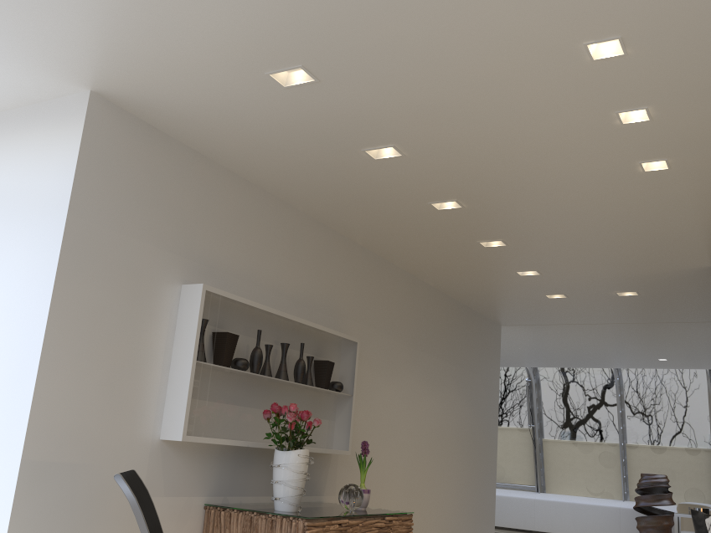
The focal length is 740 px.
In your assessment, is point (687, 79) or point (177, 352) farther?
point (177, 352)

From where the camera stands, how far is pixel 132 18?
10.8 ft

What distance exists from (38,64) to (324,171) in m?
1.83

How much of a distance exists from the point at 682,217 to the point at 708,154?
3.57ft

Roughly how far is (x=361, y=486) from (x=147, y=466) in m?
1.69

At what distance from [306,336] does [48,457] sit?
2105 millimetres

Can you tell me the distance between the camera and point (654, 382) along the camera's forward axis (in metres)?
13.3

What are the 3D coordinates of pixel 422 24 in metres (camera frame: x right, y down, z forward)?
(0.28, -1.03, 3.15)

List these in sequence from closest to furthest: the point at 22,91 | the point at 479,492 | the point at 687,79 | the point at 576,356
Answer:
the point at 687,79 → the point at 22,91 → the point at 479,492 → the point at 576,356

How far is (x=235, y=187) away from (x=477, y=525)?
5.41 meters

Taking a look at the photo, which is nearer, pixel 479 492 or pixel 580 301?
pixel 580 301

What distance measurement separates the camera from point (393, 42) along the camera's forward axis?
3303mm

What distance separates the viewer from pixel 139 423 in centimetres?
418

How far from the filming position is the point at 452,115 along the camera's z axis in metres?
3.94

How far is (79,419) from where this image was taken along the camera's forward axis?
3.84 metres

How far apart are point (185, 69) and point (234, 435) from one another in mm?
2238

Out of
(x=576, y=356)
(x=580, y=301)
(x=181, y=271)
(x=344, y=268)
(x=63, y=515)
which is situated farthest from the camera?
(x=576, y=356)

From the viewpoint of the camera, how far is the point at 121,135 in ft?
13.7

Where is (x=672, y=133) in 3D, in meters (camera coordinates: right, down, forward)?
(1.68, -0.71, 3.93)

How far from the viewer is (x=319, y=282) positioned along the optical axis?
5.88m

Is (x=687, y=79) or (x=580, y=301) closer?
(x=687, y=79)

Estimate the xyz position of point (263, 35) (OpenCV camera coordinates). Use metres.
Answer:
(-0.41, -1.04, 3.34)

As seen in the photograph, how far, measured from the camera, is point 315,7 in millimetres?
3100
